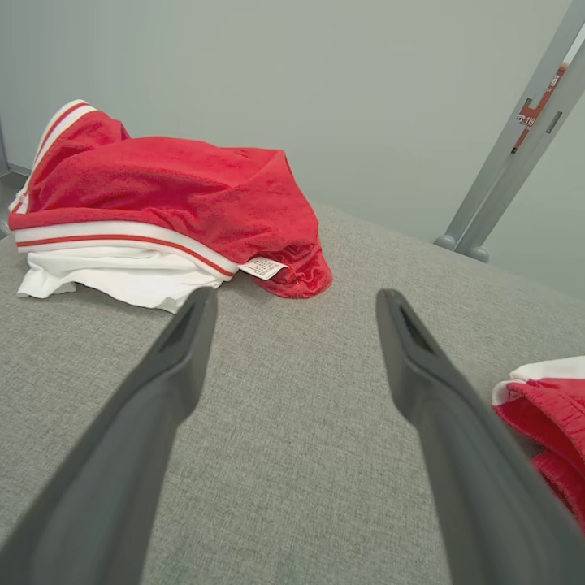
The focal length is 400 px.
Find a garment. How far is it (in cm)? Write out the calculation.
Position in the image: (149, 214)
Edges: (17, 194), (318, 227)
Apparent size = sqrt((318 - 17)^2 + (227 - 194)^2) = 303 px
True size ≈ 22.8 cm
Depth = focal length * true size / apparent size = 400 * 22.8 / 303 = 30.1 cm
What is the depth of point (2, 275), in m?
0.279
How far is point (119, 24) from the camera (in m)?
0.688
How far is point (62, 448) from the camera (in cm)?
19.7
